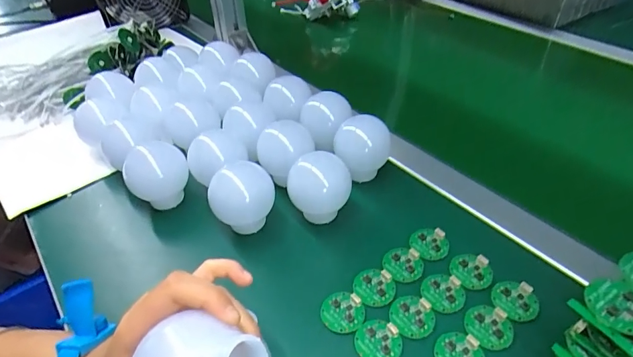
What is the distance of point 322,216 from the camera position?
14.93 inches

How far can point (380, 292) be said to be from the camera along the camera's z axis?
1.102 ft

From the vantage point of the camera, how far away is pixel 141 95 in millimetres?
472

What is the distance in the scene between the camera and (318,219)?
38.3 centimetres

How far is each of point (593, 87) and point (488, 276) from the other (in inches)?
28.48

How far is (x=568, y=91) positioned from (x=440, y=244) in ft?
2.288

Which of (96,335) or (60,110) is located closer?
(96,335)

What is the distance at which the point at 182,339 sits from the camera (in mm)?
202

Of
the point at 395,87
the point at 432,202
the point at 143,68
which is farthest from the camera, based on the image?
the point at 395,87

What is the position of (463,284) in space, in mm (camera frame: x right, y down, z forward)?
(124, 90, 338)

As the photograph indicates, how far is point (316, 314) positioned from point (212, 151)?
18.3cm

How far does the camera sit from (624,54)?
78.3 centimetres

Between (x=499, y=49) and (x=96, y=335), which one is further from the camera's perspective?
(x=499, y=49)

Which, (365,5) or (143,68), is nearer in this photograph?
(143,68)

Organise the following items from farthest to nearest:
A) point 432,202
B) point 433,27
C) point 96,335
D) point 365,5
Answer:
point 433,27 → point 365,5 → point 432,202 → point 96,335

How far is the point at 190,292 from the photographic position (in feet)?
0.690

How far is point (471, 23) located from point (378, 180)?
1.572 ft

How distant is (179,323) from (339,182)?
19.5cm

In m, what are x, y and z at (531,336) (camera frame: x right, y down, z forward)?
(0.163, 0.120, 0.304)

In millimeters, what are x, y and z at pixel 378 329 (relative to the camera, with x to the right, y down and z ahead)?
(48, 117, 312)

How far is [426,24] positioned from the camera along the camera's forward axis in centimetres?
87.7

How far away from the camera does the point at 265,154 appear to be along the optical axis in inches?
16.55

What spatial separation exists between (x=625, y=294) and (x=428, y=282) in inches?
5.37
